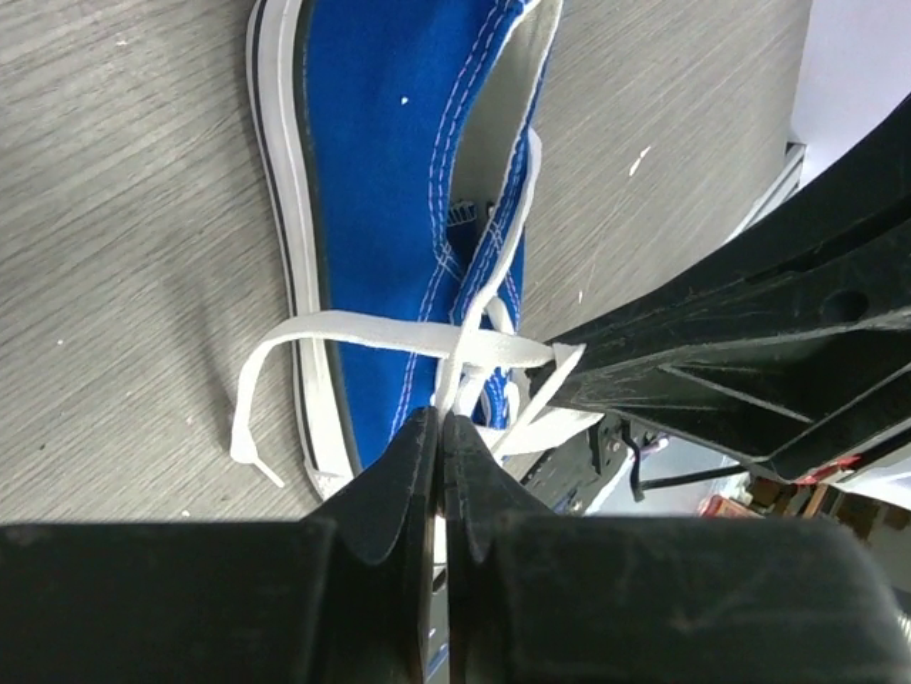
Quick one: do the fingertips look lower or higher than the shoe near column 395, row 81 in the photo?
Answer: lower
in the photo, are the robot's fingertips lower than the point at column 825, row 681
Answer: no
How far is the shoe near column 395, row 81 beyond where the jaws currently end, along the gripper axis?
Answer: 2.5 inches
